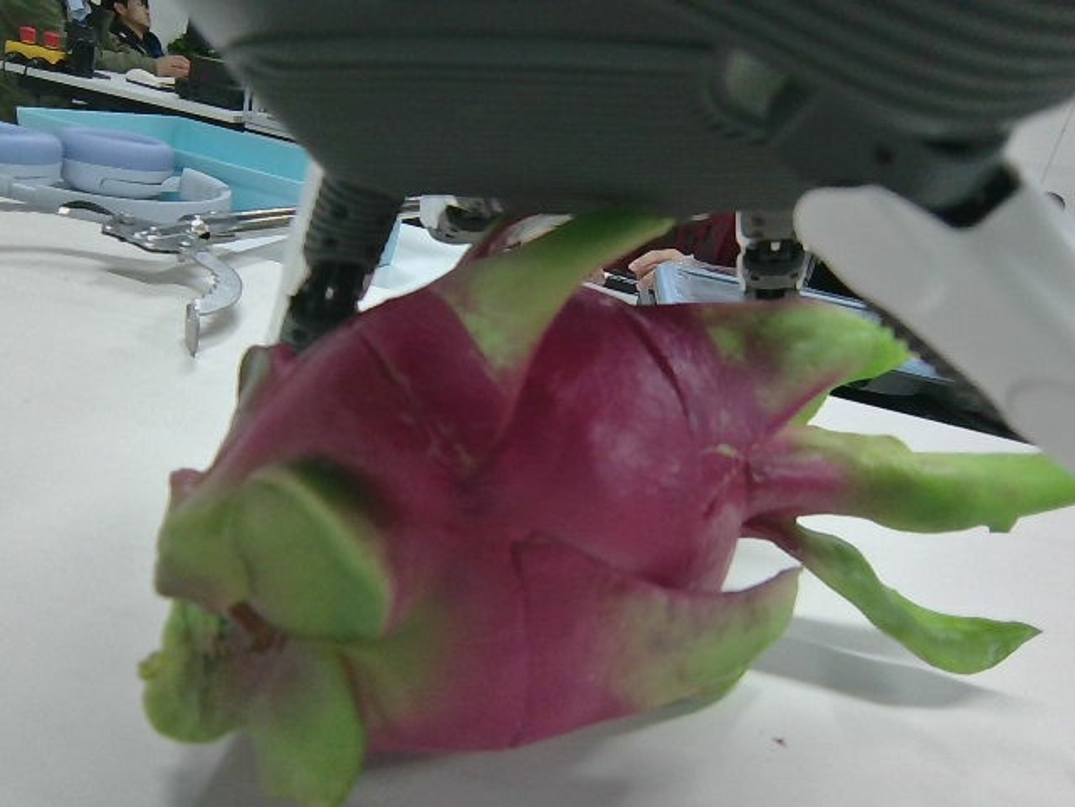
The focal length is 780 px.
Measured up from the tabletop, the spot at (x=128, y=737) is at 0.0 cm.
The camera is 13.4 cm above the tabletop.
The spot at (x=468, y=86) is 13.4 cm above the tabletop.
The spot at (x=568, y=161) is 12.8 cm above the tabletop.
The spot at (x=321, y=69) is 13.2 cm above the tabletop.
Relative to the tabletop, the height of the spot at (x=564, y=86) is 13.6 cm.
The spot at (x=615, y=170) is 12.8 cm above the tabletop.
